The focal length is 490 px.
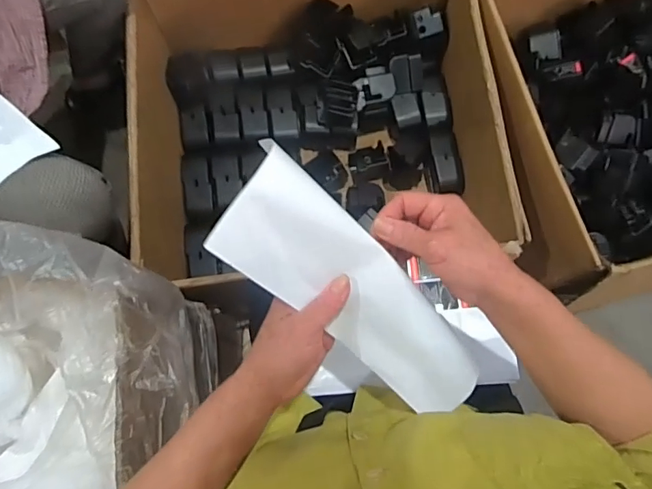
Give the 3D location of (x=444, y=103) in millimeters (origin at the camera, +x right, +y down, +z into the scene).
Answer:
(248, -296, 1024)

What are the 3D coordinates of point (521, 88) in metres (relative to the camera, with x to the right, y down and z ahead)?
(0.321, -0.256, 0.795)

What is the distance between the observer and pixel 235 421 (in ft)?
1.186

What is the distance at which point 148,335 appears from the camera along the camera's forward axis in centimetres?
46.0

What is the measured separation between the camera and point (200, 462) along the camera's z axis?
1.156 feet

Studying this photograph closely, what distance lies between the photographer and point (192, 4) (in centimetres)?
96.3

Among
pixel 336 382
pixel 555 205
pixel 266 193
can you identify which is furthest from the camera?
pixel 555 205

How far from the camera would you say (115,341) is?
443mm

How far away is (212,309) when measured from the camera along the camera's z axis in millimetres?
729

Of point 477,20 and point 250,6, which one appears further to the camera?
point 250,6

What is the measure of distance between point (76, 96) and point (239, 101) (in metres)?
0.369

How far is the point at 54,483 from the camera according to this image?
0.478m

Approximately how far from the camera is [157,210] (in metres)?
0.841

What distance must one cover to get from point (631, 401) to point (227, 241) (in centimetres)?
32.1

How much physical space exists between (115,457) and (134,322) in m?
0.114

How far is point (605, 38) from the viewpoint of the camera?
39.51 inches

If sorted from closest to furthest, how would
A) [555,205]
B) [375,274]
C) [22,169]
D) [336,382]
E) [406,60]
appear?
1. [375,274]
2. [336,382]
3. [22,169]
4. [555,205]
5. [406,60]

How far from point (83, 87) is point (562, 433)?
3.538 feet

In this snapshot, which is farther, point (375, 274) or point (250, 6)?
point (250, 6)

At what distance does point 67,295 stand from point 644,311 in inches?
39.82

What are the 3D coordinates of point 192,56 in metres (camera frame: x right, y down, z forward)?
(-0.281, -0.396, 1.045)

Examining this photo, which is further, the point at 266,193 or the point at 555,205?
the point at 555,205

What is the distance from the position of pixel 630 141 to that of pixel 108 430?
945mm
